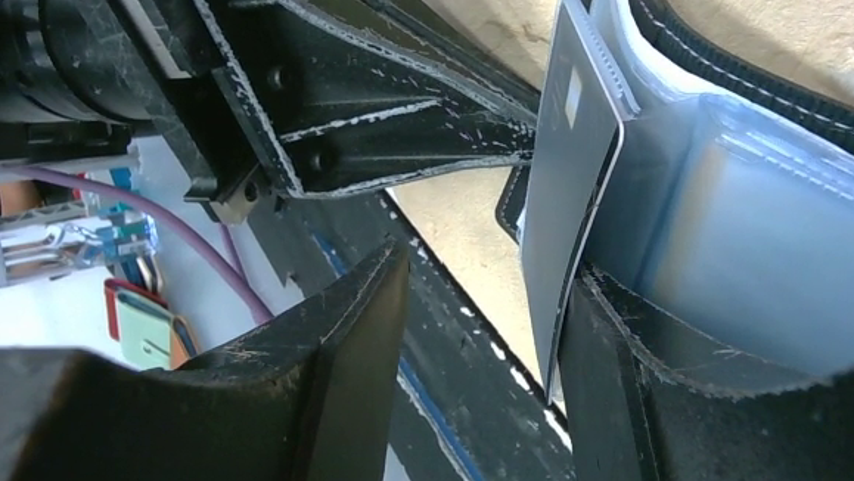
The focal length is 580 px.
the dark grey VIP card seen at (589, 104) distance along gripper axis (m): 0.011
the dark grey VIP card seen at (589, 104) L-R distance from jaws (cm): right: 2.5
